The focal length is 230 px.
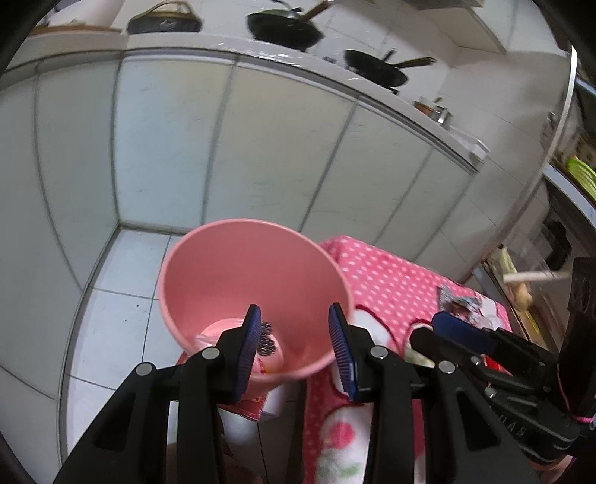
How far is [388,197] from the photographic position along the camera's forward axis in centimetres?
90.5

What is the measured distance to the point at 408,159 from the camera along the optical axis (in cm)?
78.3

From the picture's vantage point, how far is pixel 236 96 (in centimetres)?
54.3

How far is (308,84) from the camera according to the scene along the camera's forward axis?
0.550 m

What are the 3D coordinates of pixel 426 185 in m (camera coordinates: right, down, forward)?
(0.583, -0.301, 0.885)

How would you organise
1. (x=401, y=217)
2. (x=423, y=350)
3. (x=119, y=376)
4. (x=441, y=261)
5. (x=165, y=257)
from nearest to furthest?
(x=423, y=350) → (x=119, y=376) → (x=165, y=257) → (x=401, y=217) → (x=441, y=261)

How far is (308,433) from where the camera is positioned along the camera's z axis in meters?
0.200

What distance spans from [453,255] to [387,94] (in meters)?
0.864

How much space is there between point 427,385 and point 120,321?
0.784m

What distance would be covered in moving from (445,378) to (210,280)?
33.2cm

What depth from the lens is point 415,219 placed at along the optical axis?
40.30 inches

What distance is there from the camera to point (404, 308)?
30.4 cm

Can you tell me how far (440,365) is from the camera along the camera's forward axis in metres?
0.066

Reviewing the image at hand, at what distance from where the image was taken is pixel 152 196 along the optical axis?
2.322 ft

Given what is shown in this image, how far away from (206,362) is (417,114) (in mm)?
914

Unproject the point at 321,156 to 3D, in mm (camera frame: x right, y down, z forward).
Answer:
(85, -328, 734)

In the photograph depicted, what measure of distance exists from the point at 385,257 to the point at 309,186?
1.725 feet

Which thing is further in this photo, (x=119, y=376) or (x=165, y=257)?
(x=165, y=257)

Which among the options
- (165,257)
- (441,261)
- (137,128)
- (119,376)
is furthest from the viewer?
(441,261)

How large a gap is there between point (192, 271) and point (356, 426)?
0.265 metres

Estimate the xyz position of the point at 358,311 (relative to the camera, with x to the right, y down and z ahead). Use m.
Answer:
(0.073, 0.070, 0.261)

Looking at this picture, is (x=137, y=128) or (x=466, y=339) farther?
(x=137, y=128)

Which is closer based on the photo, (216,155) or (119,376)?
(119,376)
